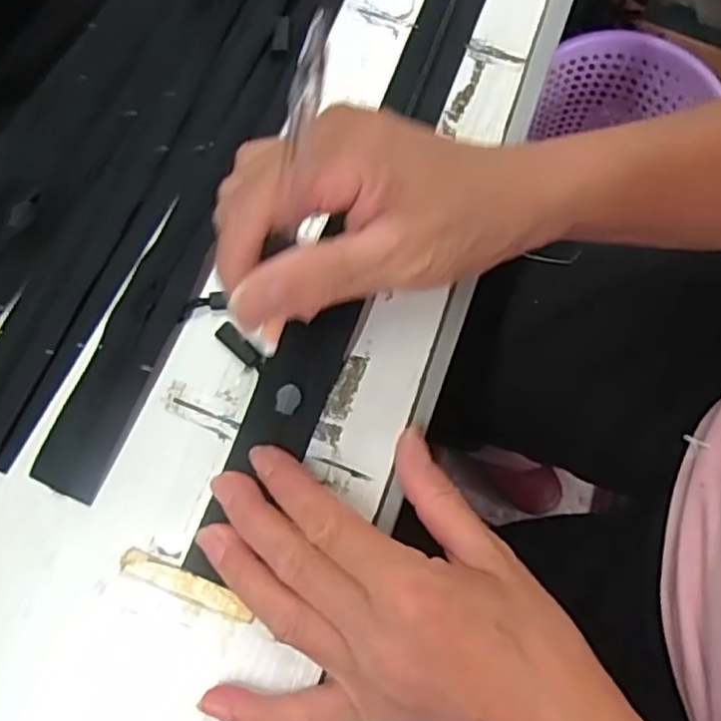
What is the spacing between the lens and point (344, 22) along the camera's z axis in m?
0.37

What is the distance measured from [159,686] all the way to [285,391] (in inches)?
5.04

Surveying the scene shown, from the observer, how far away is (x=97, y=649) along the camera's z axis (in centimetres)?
27.9

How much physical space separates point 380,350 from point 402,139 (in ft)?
0.34

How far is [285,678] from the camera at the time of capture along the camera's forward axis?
0.908 feet

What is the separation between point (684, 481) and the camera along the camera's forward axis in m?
0.37

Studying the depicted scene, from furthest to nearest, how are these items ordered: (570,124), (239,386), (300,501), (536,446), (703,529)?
(570,124), (536,446), (703,529), (239,386), (300,501)

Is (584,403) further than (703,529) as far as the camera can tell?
Yes

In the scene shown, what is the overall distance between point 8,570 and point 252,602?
108 mm

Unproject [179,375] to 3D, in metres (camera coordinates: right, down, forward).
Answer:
(-0.082, 0.007, 0.310)

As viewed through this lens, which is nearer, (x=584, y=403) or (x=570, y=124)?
(x=584, y=403)

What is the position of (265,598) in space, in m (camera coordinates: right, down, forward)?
(-0.037, 0.092, 0.267)

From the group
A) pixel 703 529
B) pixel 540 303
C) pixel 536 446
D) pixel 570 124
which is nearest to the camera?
pixel 703 529

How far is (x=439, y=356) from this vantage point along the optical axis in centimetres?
31.7

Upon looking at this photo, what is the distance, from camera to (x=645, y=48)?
91.7 cm

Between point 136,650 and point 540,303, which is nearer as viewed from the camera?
point 136,650

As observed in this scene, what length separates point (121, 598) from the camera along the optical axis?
28.5 centimetres

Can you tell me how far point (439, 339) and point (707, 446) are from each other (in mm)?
158

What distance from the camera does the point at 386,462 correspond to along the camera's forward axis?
303mm

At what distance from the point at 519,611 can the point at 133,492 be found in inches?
6.50

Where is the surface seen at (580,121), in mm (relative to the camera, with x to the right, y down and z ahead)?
(329, -358, 1051)

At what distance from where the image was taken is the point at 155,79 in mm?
343

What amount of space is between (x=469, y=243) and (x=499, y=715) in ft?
0.55
